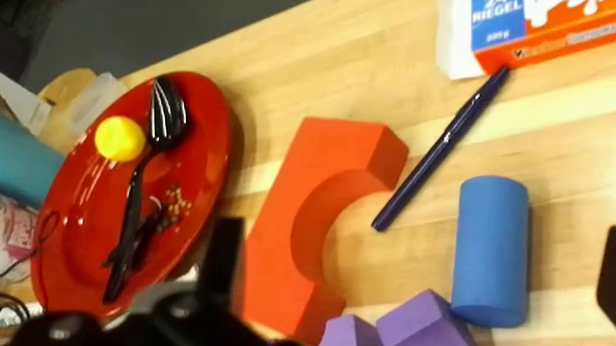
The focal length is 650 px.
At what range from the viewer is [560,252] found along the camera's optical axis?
0.361 meters

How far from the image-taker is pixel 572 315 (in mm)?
341

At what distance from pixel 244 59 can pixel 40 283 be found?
0.288 metres

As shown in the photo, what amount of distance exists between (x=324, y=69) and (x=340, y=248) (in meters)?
0.177

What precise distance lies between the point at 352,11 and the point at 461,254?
0.955ft

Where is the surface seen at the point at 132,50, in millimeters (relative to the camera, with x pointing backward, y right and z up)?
(-3112, -843, 590)

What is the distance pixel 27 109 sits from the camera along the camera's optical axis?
0.819m

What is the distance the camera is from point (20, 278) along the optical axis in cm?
67.3

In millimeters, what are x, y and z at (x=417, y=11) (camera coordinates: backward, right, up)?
(-526, 88, 130)

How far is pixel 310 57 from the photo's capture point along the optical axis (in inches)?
22.76

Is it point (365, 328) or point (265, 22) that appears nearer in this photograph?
point (365, 328)

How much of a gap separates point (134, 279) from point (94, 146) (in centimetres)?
19.8

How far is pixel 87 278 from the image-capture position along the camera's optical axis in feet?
1.992

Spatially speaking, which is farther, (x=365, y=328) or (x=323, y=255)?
(x=323, y=255)

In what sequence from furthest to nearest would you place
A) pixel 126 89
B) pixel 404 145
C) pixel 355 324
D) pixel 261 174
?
pixel 126 89 → pixel 261 174 → pixel 404 145 → pixel 355 324

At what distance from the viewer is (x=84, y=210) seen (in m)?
0.664

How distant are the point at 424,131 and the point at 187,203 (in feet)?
0.753

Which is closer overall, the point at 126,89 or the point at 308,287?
the point at 308,287

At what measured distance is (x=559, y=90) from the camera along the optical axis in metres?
0.411

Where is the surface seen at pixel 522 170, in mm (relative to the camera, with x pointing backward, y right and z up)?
(-399, 131, 1)

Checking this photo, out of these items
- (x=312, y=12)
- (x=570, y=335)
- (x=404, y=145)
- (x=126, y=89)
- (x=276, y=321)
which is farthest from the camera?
(x=126, y=89)

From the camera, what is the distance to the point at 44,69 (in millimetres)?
3593

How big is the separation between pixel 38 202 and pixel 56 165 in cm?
4.5
